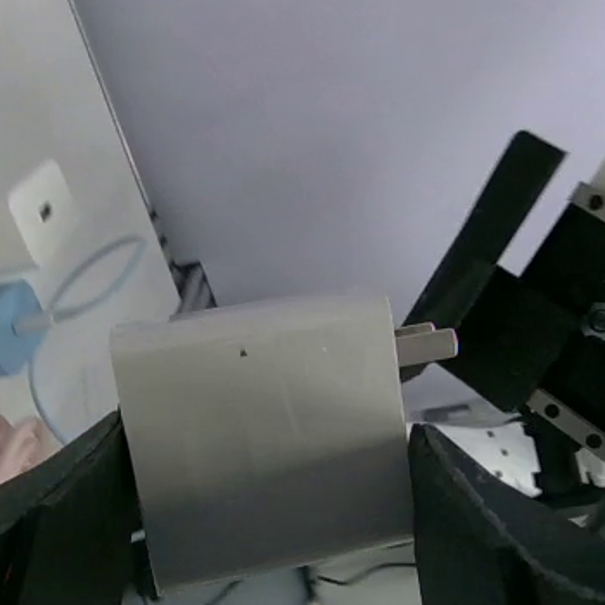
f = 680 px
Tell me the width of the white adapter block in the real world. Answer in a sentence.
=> My estimate is 5.3 centimeters.
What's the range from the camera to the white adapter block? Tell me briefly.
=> Around 13.1 centimeters.
